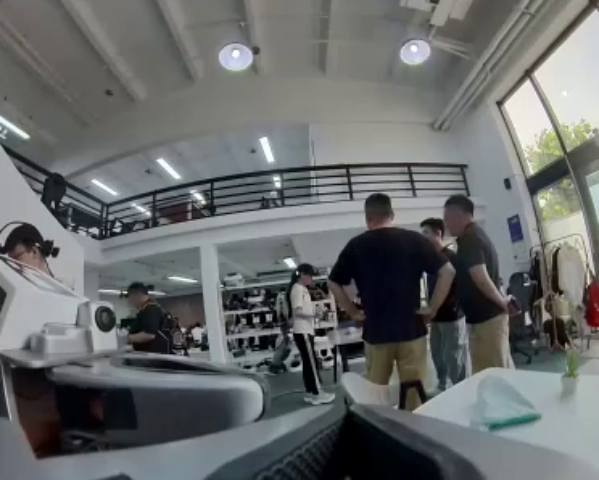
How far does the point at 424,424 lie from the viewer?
0.202ft

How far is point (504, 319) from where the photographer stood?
40.57 inches

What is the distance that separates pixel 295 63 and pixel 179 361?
5902mm

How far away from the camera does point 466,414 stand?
1.443 feet

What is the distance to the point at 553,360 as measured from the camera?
5.456 ft

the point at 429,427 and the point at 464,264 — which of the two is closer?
the point at 429,427

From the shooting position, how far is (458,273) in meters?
1.261

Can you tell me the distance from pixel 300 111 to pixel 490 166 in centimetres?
380.8

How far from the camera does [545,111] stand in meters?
2.486

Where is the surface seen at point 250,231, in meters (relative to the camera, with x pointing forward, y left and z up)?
(4.256, 0.844, 0.159)

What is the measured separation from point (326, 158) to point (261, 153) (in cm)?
143.7

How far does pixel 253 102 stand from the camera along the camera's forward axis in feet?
15.758

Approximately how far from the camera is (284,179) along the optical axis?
4.636 m

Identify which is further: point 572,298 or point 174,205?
point 174,205

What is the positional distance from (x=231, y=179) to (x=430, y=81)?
4758mm

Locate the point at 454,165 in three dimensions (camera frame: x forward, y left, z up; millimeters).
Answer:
(4459, -3183, 1709)

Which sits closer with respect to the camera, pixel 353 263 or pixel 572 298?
pixel 353 263

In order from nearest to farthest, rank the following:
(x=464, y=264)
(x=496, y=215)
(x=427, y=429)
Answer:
(x=427, y=429)
(x=464, y=264)
(x=496, y=215)

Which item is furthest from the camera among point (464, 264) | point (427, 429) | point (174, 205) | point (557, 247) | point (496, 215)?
point (174, 205)

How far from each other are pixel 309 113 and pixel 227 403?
531.1cm

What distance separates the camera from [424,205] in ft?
13.060

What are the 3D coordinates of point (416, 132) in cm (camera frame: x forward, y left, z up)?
(471.5, -238.7, 238.5)

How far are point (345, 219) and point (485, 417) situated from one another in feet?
12.505
